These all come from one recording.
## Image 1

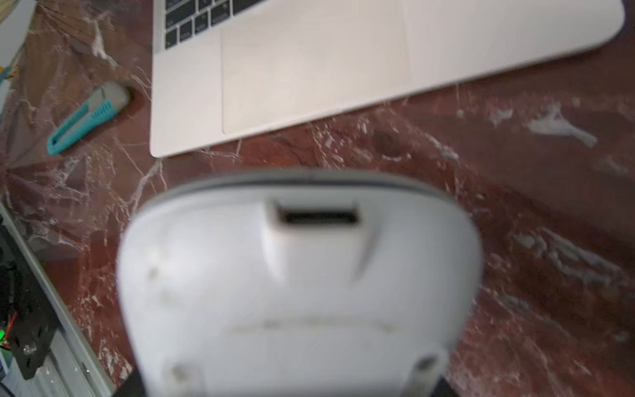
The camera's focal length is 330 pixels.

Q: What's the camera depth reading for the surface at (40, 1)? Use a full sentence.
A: The range from the camera to the surface at (40, 1) is 42 centimeters.
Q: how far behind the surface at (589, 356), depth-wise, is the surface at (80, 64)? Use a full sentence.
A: Depth-wise, the surface at (80, 64) exceeds the surface at (589, 356) by 20 centimeters.
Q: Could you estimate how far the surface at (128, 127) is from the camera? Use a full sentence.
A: The surface at (128, 127) appears at a camera distance of 30 centimeters.
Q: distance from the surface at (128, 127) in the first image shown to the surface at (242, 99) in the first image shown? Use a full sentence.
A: The straight-line distance between the surface at (128, 127) in the first image shown and the surface at (242, 99) in the first image shown is 15 centimeters.
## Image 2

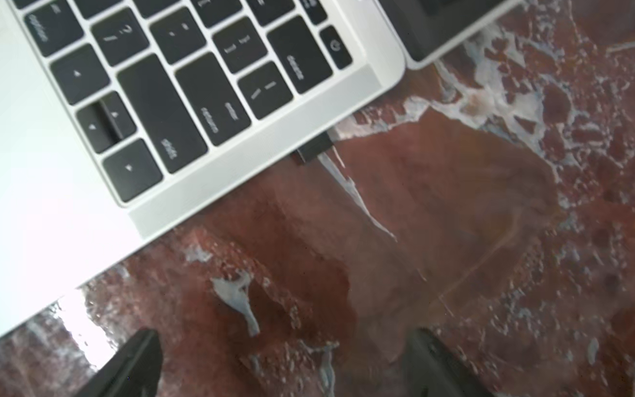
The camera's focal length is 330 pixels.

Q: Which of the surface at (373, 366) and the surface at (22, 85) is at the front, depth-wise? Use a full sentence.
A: Looking at the surface at (373, 366) and the surface at (22, 85), the camera sits closer to the surface at (22, 85).
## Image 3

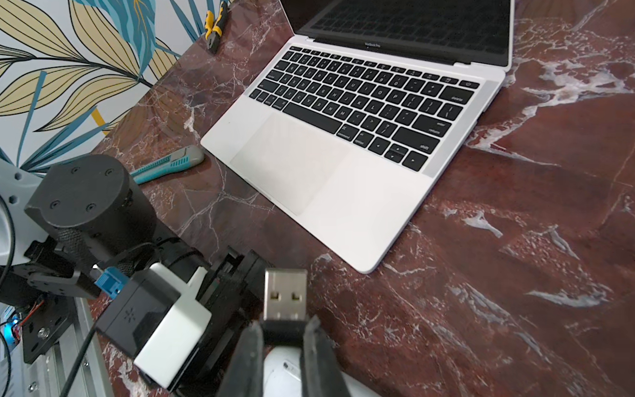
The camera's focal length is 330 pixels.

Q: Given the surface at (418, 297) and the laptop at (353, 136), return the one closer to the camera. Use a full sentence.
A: Looking at the surface at (418, 297) and the laptop at (353, 136), the camera sits closer to the surface at (418, 297).
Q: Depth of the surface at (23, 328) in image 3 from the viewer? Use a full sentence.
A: The surface at (23, 328) in image 3 is at a depth of 40 centimeters.
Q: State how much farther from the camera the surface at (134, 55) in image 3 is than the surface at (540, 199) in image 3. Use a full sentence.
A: Along the viewing axis, the surface at (134, 55) in image 3 lies beyond the surface at (540, 199) in image 3 by 40 centimeters.
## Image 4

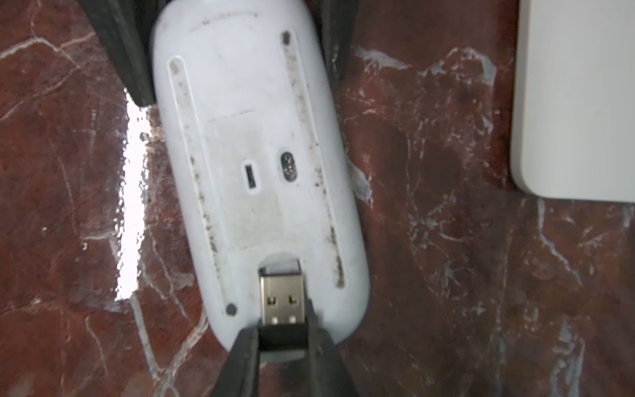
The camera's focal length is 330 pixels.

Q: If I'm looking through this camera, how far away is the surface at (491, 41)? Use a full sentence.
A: The z-distance from the camera to the surface at (491, 41) is 13 centimeters.
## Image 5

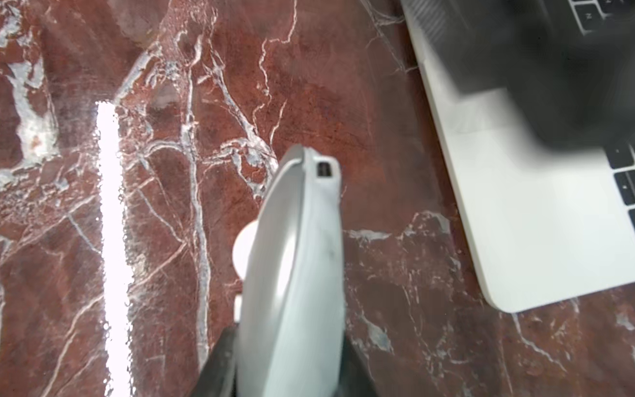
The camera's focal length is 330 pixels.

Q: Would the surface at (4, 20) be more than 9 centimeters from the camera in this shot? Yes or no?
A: yes
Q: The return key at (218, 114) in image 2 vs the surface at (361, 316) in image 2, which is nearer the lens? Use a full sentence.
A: Of the return key at (218, 114) in image 2 and the surface at (361, 316) in image 2, the one in front from the camera's view is the return key at (218, 114) in image 2.
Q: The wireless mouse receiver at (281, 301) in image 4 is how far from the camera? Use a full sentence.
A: Along the camera's viewing axis, the wireless mouse receiver at (281, 301) in image 4 is 10 centimeters out.
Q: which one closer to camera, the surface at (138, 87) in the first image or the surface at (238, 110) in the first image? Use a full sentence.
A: The nearer to the camera, of the surface at (138, 87) in the first image and the surface at (238, 110) in the first image, is the surface at (238, 110) in the first image.
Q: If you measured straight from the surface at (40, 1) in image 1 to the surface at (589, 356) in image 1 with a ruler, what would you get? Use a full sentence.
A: From the surface at (40, 1) in image 1 to the surface at (589, 356) in image 1 it is 68 centimeters.
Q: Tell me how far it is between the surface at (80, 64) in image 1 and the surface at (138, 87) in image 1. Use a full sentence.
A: A straight line from the surface at (80, 64) in image 1 to the surface at (138, 87) in image 1 would be 13 centimeters long.
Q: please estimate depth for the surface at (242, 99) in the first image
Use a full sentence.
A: As far as I can tell, the surface at (242, 99) in the first image is 23 centimeters from the camera.
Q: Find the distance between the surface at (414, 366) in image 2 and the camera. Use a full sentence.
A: The surface at (414, 366) in image 2 has a depth from the camera of 10 centimeters.
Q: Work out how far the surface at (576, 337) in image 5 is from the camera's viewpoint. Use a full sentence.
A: The surface at (576, 337) in image 5 lies at roughly 19 centimeters from the camera.
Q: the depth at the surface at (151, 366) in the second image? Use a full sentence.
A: In camera coordinates, the surface at (151, 366) in the second image has a depth of 9 centimeters.
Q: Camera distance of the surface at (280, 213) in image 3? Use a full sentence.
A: The distance from the camera to the surface at (280, 213) in image 3 is 34 centimeters.
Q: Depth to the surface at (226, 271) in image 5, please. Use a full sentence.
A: Looking through the camera, the surface at (226, 271) in image 5 is about 16 centimeters away.
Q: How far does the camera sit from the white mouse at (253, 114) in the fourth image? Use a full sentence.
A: The distance from the camera to the white mouse at (253, 114) in the fourth image is 9 centimeters.
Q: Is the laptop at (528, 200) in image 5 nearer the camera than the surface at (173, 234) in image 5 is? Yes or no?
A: no
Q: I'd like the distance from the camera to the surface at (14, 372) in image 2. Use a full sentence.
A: The depth of the surface at (14, 372) in image 2 is 11 centimeters.
